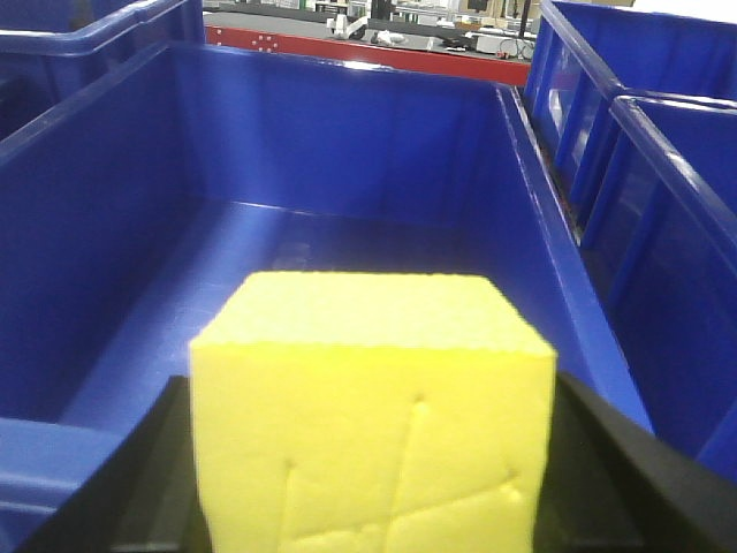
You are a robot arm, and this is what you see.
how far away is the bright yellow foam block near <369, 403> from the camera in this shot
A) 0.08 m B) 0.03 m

A

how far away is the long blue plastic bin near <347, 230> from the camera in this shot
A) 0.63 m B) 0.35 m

A

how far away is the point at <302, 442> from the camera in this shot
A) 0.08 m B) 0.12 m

A

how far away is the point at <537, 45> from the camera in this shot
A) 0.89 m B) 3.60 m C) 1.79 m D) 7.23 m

A

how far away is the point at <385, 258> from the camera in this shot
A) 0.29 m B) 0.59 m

B

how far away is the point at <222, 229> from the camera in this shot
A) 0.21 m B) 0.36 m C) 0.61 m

C

